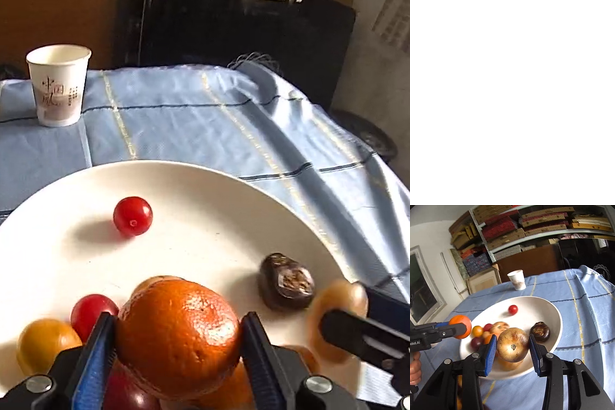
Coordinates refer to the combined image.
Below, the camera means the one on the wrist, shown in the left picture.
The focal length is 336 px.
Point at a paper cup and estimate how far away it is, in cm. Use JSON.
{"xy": [58, 84], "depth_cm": 31.5}
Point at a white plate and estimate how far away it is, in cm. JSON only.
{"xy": [74, 239], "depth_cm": 24.0}
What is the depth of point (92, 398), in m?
0.09
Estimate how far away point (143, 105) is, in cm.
41.8
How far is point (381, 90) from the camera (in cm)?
122.0
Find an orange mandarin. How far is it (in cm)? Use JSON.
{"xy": [178, 337], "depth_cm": 10.0}
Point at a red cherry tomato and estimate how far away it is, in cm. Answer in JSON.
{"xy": [132, 216], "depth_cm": 23.9}
